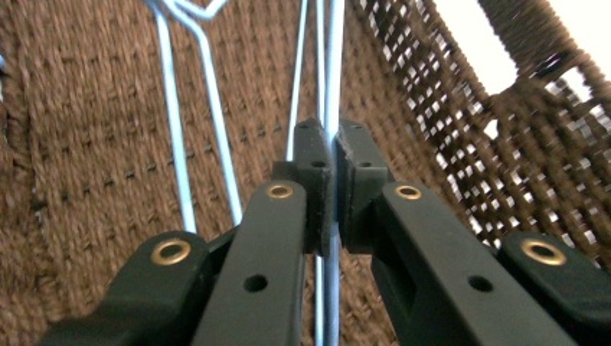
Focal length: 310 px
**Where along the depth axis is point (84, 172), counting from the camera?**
16.1 centimetres

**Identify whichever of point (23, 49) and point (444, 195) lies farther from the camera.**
point (444, 195)

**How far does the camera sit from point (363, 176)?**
8.5 centimetres

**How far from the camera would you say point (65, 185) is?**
15.7 centimetres

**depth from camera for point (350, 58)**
24.5 centimetres

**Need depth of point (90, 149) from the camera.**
16.6 centimetres

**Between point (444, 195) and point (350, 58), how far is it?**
12.8 centimetres

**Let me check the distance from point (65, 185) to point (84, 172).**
1.0 centimetres

